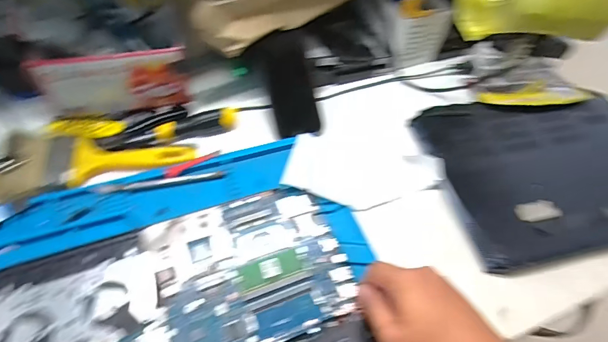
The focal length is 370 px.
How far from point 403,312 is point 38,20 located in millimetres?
536

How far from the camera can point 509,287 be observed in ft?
1.357

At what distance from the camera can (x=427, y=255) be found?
42.6cm

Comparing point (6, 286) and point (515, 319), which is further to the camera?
point (515, 319)

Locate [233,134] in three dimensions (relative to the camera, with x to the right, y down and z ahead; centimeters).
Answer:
(-9.5, -5.0, 50.0)

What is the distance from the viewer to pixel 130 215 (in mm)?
426

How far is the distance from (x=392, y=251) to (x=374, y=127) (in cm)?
18.8

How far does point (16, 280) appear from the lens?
35.5 centimetres

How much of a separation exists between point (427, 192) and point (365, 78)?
233mm

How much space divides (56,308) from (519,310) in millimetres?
465

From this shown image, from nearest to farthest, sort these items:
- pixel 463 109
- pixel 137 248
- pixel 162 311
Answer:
1. pixel 162 311
2. pixel 137 248
3. pixel 463 109

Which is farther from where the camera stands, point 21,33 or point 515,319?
point 21,33

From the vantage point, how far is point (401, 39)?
1.912 ft

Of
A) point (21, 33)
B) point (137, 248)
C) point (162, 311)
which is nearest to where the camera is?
point (162, 311)

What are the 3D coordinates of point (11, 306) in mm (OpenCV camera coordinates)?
(-267, 124, 338)

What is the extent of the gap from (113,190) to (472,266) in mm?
426

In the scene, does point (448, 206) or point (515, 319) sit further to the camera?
point (448, 206)

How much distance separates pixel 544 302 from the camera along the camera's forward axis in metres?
0.411

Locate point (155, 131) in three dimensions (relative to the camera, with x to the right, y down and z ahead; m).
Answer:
(-0.198, -0.053, 0.491)

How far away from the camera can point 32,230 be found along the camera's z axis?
0.400 meters

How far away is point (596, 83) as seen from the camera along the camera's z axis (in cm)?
158.8

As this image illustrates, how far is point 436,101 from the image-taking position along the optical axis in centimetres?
58.0

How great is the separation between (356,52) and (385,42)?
50mm
